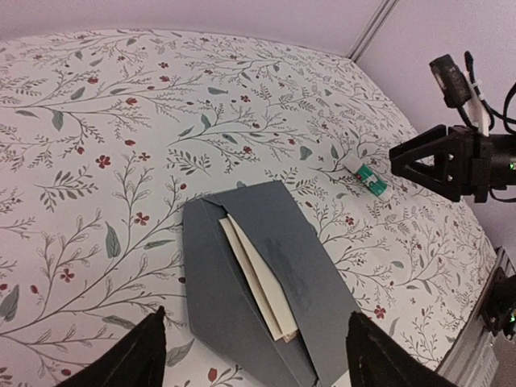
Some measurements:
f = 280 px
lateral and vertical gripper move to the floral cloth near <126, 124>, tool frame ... Left 15 cm; up 3 cm
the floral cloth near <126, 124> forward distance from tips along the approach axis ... 24 cm
